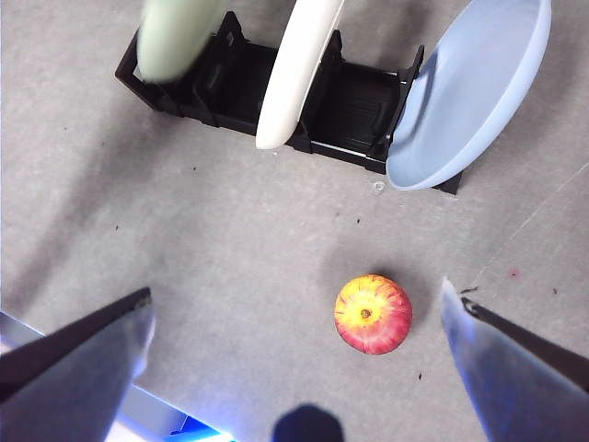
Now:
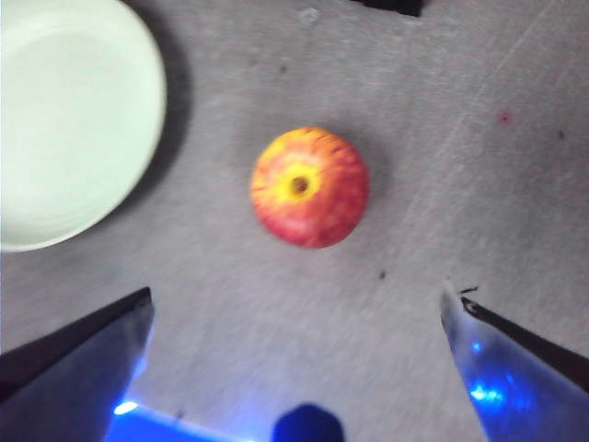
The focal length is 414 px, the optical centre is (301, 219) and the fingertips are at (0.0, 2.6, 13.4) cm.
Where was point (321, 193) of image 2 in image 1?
[379, 321]
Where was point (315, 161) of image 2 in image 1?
[376, 301]
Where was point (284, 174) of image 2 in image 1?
[356, 306]
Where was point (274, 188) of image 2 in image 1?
[349, 314]
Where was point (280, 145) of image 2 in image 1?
[355, 286]
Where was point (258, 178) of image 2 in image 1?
[339, 305]
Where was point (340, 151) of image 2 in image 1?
[394, 296]
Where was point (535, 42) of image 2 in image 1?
[539, 222]
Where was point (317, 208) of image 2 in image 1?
[376, 331]
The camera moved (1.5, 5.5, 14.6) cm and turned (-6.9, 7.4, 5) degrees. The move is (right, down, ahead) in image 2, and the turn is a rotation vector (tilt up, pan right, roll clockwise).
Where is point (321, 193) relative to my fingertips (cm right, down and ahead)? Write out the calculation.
Same point in image 1: (379, 321)
Lens distortion: small
Without the rotation = (379, 321) rotated by (6.9, -7.4, -5) degrees = (330, 264)
Shift in y = 264 - 193 = 71 px
Pixels from centre = 264 - 219 = 45 px
Depth = (focal length * move down - pixels from centre * move ahead) / shift = (414 * 5.5 - 45 * 14.6) / 71 = (2277 - 657) / 71 = 1620 / 71 = 22.8 cm
Right of the camera = (x - centre x) * depth / focal length = (321 - 301) * 22.8 / 414 = 1.1 cm
Down from the camera = (y - centre y) * depth / focal length = (193 - 219) * 22.8 / 414 = -1.4 cm
Offset = (right, down, depth) - fingertips = (1.1, -1.4, 22.8) - (0.0, 2.6, 13.4) = (1.1, -4.0, 9.4) cm
Would the fingertips close on that exact spot? no
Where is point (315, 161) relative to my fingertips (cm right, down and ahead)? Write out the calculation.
Same point in image 1: (376, 301)
Lens distortion: small
Without the rotation = (376, 301) rotated by (6.9, -7.4, -5) degrees = (325, 245)
Shift in y = 245 - 161 = 84 px
Pixels from centre = 245 - 219 = 26 px
Depth = (focal length * move down - pixels from centre * move ahead) / shift = (414 * 5.5 - 26 * 14.6) / 84 = (2277 - 379.6) / 84 = 1897.4 / 84 = 22.6 cm
Right of the camera = (x - centre x) * depth / focal length = (315 - 301) * 22.6 / 414 = 0.8 cm
Down from the camera = (y - centre y) * depth / focal length = (161 - 219) * 22.6 / 414 = -3.2 cm
Offset = (right, down, depth) - fingertips = (0.8, -3.2, 22.6) - (0.0, 2.6, 13.4) = (0.8, -5.8, 9.2) cm
Would the fingertips close on that exact spot? no
